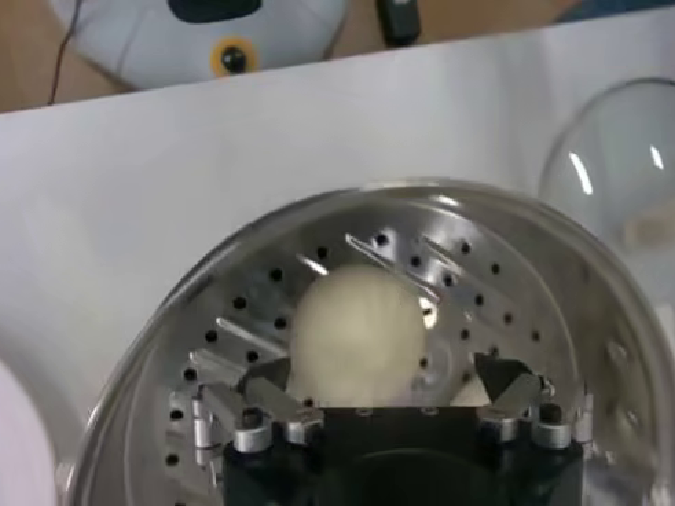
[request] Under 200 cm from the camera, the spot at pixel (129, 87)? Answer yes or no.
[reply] yes
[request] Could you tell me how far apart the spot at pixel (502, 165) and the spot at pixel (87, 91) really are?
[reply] That's roughly 97.0 cm.
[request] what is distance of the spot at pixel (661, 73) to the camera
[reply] Roughly 47.1 cm.
